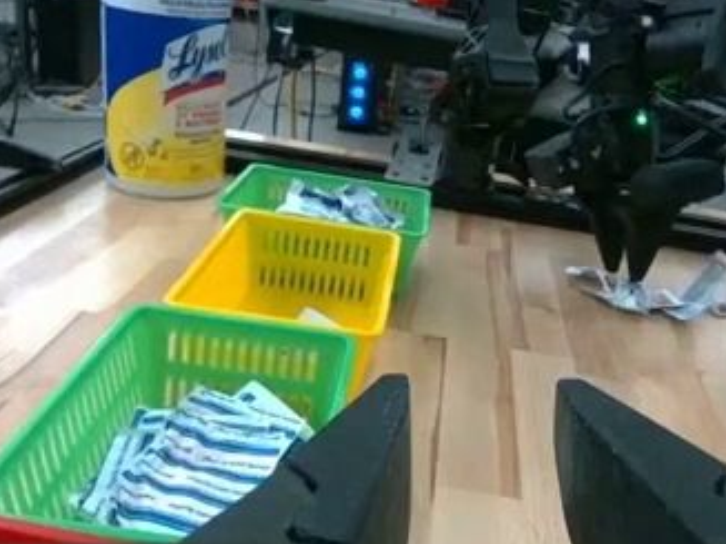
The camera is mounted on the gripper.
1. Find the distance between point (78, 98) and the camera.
134.4 inches
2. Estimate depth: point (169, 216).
24.9 inches
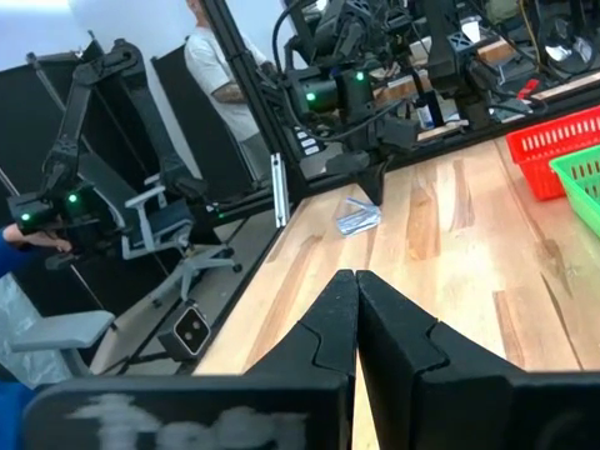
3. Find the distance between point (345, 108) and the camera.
22.6 inches
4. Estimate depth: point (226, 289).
109.4 inches
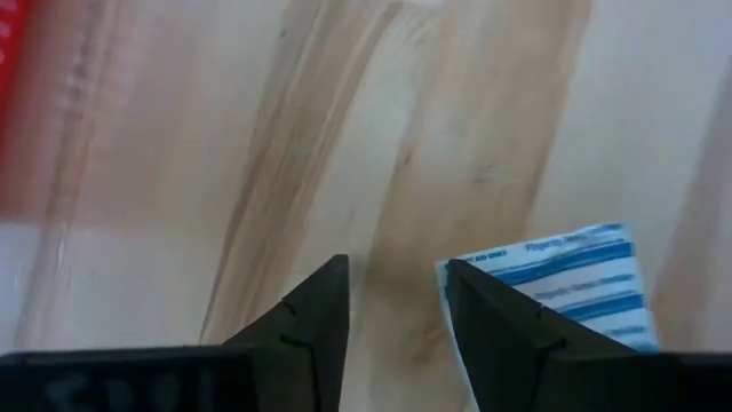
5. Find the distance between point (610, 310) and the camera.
4.4 inches
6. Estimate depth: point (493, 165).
4.4 inches
